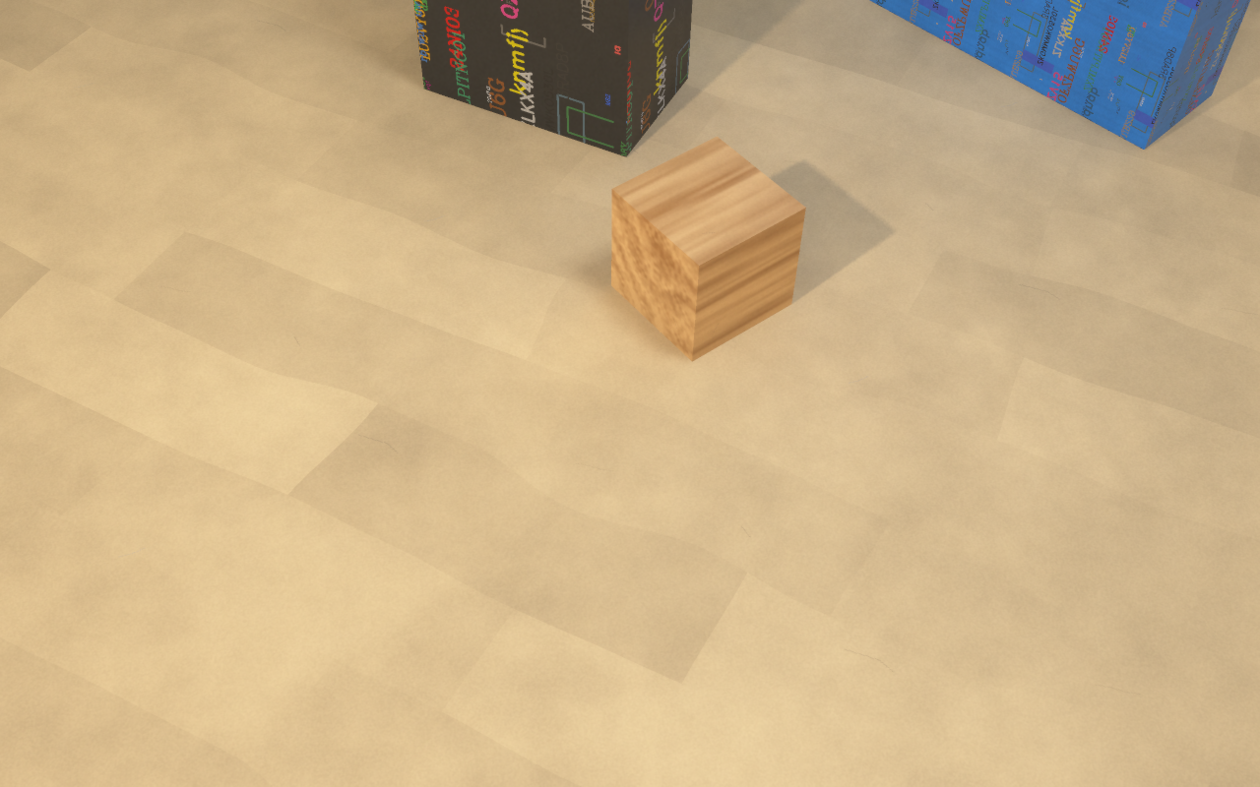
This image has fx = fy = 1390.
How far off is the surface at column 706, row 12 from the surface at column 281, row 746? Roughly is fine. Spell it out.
forty-one centimetres

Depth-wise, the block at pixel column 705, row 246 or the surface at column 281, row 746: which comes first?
the surface at column 281, row 746

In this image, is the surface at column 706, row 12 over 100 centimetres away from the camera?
no

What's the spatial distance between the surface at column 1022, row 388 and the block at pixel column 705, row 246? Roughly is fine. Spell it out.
thirteen centimetres

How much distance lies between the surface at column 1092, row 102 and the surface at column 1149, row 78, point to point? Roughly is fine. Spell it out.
three centimetres

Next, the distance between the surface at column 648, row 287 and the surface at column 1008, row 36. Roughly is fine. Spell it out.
twenty-three centimetres

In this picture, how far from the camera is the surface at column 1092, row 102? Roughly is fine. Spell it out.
sixty-one centimetres

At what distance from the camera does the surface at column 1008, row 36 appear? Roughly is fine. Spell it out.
sixty-three centimetres

